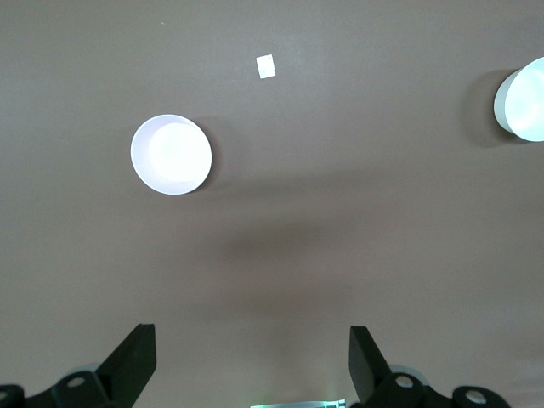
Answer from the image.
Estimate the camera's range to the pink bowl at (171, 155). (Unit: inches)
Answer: Estimated at 20.8 inches.
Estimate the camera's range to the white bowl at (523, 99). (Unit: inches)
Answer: Estimated at 18.5 inches.
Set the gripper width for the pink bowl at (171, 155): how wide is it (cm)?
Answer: About 12.3 centimeters, judging by the image.
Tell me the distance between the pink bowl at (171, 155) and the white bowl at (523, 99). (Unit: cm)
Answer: Close to 53.2 centimeters.
